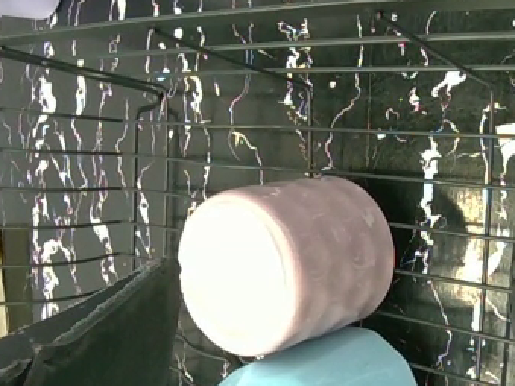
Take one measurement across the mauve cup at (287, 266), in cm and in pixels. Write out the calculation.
Actual size ≈ 7.6 cm
Edges: (264, 185), (308, 337)
Apparent size = √((308 − 264)² + (337 − 185)²) = 158 px
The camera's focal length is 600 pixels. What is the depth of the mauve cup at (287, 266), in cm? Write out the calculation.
Distance = focal length × actual size ÷ apparent size = 600 × 7.6 ÷ 158 = 28.9 cm
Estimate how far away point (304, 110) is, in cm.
39.6
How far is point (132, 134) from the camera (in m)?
0.491
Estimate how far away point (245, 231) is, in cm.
28.2
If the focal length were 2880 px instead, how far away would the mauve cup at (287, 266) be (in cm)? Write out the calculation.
Distance = focal length × actual size ÷ apparent size = 2880 × 7.6 ÷ 158 = 138.5 cm
